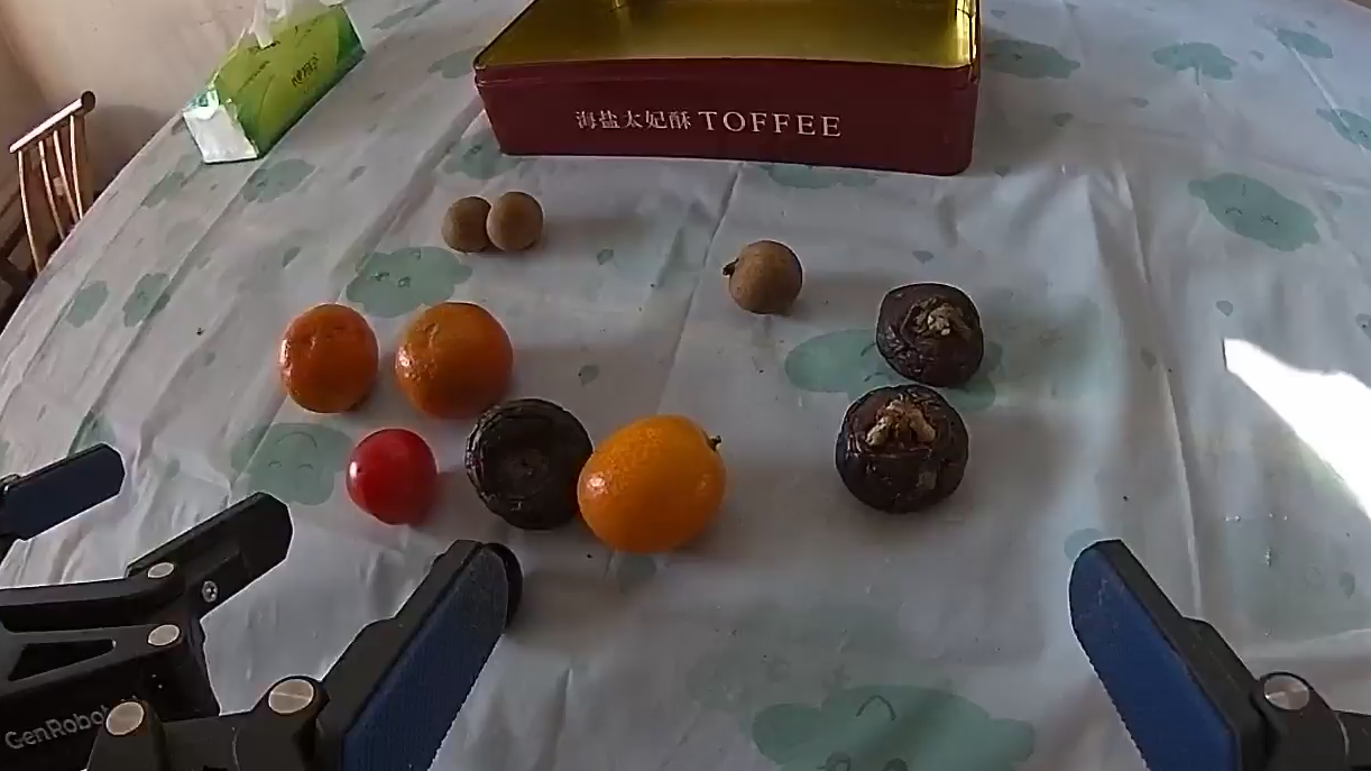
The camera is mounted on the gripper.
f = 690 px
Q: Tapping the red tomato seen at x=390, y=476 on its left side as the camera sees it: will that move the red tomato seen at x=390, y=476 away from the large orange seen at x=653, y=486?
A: no
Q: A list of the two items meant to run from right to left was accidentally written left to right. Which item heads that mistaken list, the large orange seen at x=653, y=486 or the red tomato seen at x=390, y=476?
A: the red tomato
